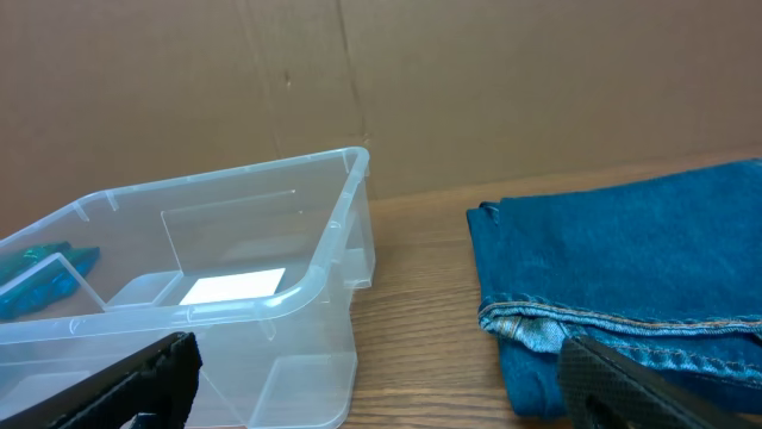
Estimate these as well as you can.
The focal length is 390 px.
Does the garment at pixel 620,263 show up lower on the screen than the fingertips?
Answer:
No
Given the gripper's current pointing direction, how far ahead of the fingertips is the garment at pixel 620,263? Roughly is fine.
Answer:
About 20cm
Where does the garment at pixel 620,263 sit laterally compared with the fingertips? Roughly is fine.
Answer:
Right: 20cm
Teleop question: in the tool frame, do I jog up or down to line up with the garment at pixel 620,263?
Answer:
Down
